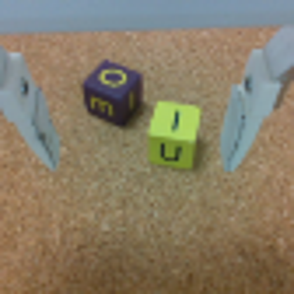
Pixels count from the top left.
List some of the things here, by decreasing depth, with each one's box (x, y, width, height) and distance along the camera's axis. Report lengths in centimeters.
purple letter cube: [84, 60, 60, 66], 28.1 cm
yellow-green letter cube: [147, 102, 53, 66], 26.7 cm

